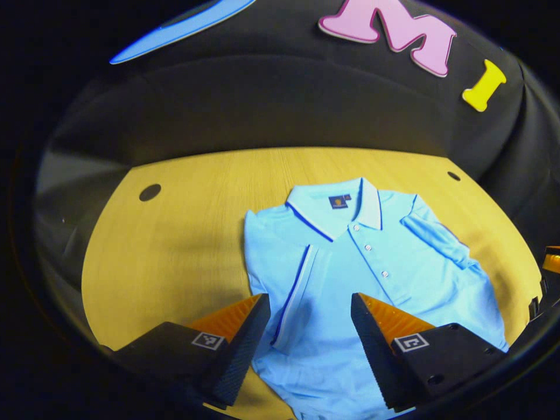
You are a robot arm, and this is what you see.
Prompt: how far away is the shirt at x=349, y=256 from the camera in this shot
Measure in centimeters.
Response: approx. 22.8 cm

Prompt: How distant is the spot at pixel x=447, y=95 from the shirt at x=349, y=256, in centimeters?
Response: approx. 53.8 cm

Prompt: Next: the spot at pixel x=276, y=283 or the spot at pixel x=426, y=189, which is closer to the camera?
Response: the spot at pixel x=276, y=283

